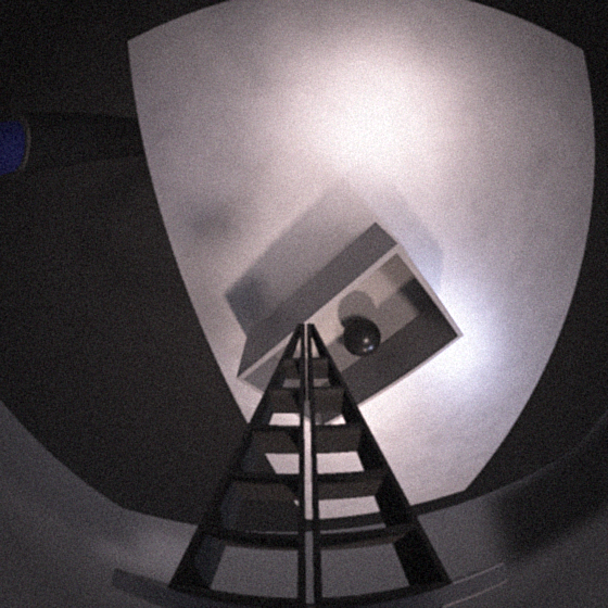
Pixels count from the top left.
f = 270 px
What is the distance between the camera and the point at (346, 458) in cm? Digits only. 48.1
Q: distance between the point at (540, 109) and the bin at pixel (374, 300) in cm? Digits only. 31.9
Could you work out the distance between the point at (286, 298) and the ball at pixel (362, 337) in cm? Digits only. 9.1
Does the point at (286, 298) or the point at (334, 211) sit farther from the camera? point at (286, 298)
